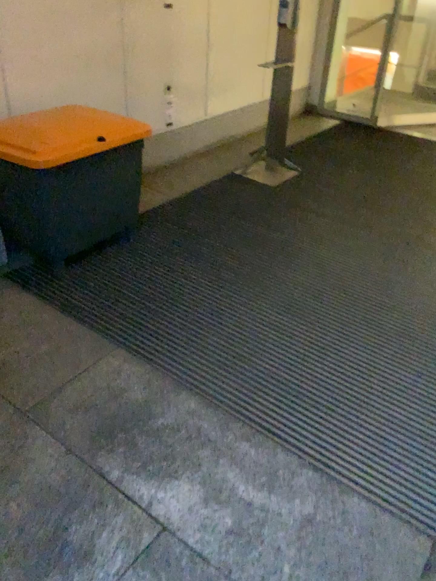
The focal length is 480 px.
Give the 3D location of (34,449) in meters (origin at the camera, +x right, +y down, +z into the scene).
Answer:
(-0.64, 0.58, 1.68)

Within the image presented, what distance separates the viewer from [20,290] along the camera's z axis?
247 centimetres

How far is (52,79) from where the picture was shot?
113 inches

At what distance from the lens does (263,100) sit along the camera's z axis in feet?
16.1

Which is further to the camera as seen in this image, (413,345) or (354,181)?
(354,181)

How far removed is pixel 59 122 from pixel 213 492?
6.41ft

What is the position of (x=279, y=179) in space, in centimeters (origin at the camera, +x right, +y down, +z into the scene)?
(51, -85, 391)

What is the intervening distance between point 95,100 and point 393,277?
2.19m

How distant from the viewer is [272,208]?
11.4 ft

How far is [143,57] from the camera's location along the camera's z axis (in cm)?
337

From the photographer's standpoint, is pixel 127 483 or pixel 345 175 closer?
pixel 127 483

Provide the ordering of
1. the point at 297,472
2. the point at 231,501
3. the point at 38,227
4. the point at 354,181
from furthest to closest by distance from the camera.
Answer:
the point at 354,181 > the point at 38,227 > the point at 297,472 > the point at 231,501

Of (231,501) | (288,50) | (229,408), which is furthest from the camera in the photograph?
(288,50)

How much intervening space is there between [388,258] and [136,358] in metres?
1.70

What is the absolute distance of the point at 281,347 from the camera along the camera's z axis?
7.25 ft

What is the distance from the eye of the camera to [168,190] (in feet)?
11.9

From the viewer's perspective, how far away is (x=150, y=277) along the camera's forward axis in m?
2.65

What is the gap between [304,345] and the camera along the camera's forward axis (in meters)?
2.23

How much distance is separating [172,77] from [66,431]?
287 centimetres

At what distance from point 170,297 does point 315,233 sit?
3.89 ft

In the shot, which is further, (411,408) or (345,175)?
(345,175)

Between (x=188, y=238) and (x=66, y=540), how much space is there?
1942 mm

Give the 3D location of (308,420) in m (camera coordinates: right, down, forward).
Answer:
(0.35, 0.52, 1.86)
